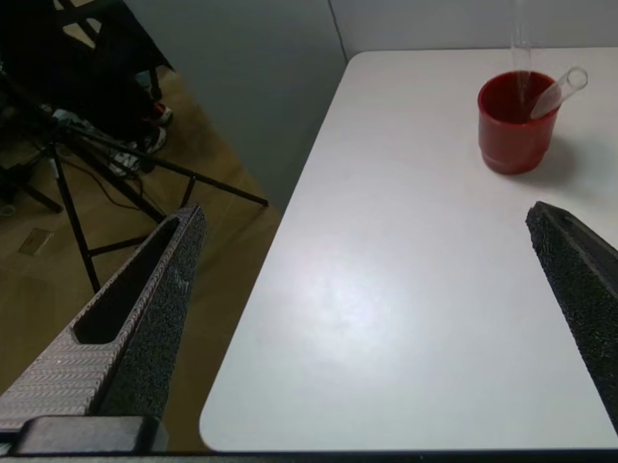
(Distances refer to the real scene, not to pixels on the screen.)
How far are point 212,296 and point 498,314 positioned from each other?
47.79 inches

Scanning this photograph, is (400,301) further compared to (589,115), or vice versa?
(589,115)

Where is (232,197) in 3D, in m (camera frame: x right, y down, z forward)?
(-0.308, -0.140, 1.709)

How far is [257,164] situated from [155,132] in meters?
1.073

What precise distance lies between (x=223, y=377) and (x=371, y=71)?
48.8 centimetres

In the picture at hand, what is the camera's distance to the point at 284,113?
91.6 centimetres

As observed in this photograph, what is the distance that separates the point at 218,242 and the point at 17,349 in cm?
90.7

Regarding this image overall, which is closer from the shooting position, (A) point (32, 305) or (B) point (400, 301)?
(B) point (400, 301)

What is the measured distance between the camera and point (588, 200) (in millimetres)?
429

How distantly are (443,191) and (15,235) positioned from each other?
225.4cm

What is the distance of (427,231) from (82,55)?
160.2 cm

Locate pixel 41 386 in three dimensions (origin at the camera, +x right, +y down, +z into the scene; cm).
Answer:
(-4.4, 2.6, 7.2)

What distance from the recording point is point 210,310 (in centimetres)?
145.9

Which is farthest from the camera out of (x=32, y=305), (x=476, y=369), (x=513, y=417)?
(x=32, y=305)

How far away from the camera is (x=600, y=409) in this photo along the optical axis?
335 millimetres

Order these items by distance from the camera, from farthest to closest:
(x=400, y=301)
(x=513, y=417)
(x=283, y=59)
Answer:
1. (x=283, y=59)
2. (x=400, y=301)
3. (x=513, y=417)

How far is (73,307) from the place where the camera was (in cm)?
170.5

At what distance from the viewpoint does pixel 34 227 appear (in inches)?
81.75

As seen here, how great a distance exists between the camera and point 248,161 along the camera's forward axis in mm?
1191

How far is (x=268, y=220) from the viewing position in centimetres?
158.4

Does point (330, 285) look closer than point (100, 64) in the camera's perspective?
Yes

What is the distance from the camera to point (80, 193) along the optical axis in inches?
81.53

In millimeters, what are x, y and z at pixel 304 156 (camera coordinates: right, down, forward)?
(-9, -191, 1060)
